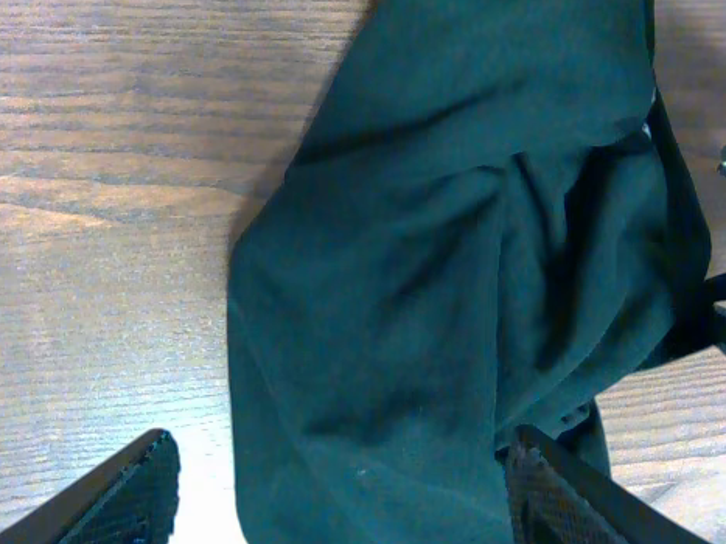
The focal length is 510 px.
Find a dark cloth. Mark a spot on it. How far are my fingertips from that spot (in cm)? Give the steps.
Where the fingertips would meet: at (326, 453), depth: about 9.5 cm
Dark cloth: at (471, 252), depth: about 24.1 cm
Forward = object depth - fingertip depth = 24.1 - 9.5 = 14.6 cm
Right of the fingertips: about 6.7 cm
Down from the fingertips: about -4.4 cm
Distance = sqrt(forward^2 + right^2 + down^2) = sqrt(14.6^2 + 6.7^2 + (-4.4)^2) = 16.7 cm
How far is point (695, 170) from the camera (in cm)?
30.9
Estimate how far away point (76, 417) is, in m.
0.244
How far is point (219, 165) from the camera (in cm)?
26.7
